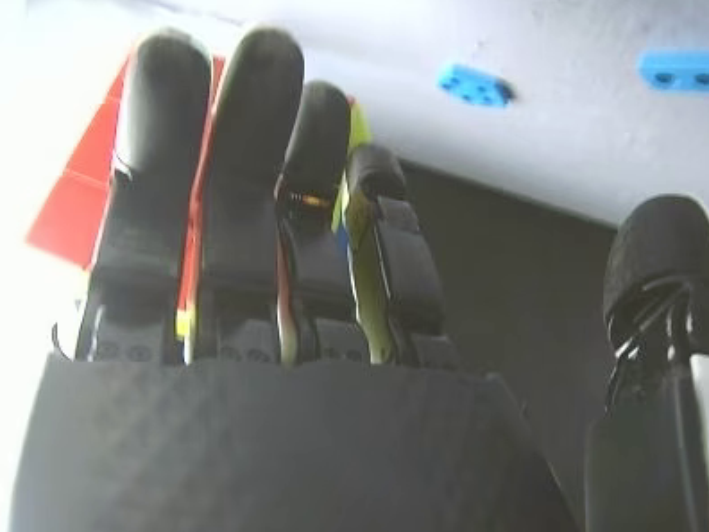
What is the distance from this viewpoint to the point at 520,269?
30.91 inches

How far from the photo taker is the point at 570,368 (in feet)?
2.510

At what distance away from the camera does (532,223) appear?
0.797 metres

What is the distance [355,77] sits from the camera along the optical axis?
1.471ft

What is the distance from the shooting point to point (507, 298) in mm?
777

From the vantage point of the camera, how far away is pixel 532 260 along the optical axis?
2.588 feet

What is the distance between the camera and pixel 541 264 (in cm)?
78.9

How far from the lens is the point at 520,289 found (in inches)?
30.73

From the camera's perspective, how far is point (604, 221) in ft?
2.568
